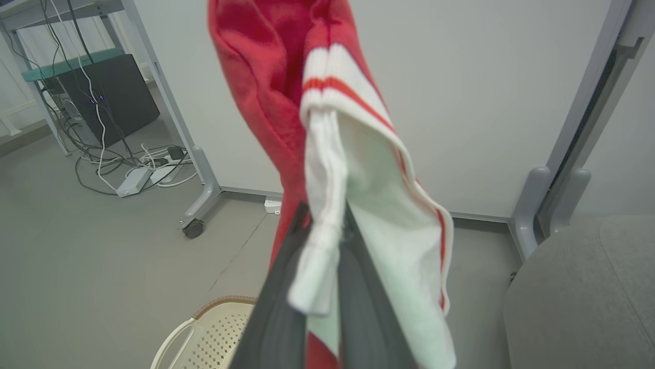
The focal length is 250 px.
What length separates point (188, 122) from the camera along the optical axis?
76.2 centimetres

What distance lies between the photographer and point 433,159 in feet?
1.971

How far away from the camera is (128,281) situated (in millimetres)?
707

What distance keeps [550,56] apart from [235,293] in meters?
0.836

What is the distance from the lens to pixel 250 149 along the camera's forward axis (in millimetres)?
756

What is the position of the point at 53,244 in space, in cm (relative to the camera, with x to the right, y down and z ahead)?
(-99.8, 22.9, 86.9)

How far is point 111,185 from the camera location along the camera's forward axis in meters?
1.136

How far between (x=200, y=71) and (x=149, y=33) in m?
0.157

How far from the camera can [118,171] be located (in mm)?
1247

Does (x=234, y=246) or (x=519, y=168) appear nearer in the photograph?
(x=519, y=168)

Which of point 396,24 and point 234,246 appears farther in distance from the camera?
point 234,246

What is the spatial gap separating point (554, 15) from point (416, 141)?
0.314 meters

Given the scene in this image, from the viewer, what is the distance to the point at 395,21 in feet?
1.500

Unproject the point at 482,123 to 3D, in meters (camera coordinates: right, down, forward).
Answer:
(0.334, -0.124, 0.520)

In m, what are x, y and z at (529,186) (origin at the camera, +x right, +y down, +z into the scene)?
(0.480, 0.010, 0.570)

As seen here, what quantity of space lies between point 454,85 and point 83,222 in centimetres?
135.0

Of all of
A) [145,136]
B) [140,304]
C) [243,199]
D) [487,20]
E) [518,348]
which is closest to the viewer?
[518,348]

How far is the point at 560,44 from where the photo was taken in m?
0.404

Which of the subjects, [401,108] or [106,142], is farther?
[106,142]

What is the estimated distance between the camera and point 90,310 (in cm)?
64.1

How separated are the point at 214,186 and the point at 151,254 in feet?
0.936

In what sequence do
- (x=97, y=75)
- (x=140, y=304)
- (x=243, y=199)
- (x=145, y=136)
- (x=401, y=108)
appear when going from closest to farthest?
(x=401, y=108), (x=140, y=304), (x=243, y=199), (x=97, y=75), (x=145, y=136)

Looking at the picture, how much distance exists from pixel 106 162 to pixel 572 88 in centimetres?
189.8
